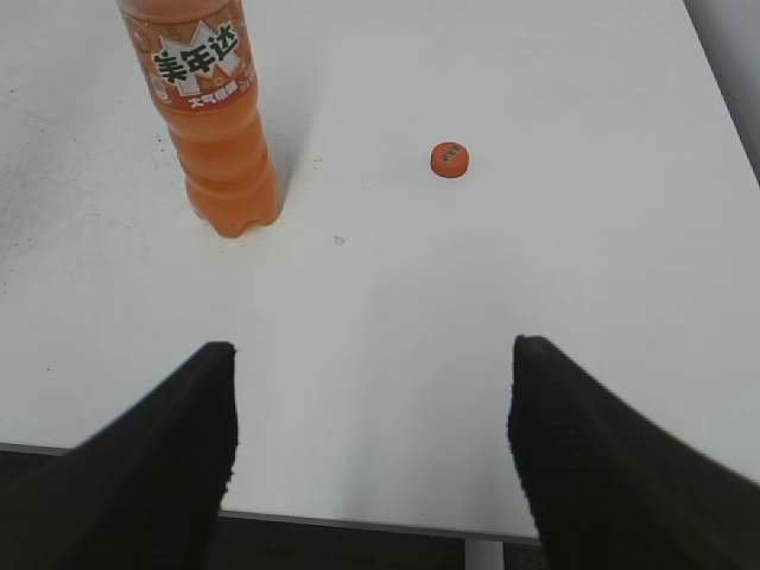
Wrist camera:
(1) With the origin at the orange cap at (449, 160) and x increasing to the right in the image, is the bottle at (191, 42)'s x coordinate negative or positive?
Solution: negative
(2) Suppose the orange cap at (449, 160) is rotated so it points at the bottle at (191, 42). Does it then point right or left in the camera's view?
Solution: left
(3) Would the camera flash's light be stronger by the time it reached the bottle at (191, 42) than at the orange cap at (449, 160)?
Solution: yes
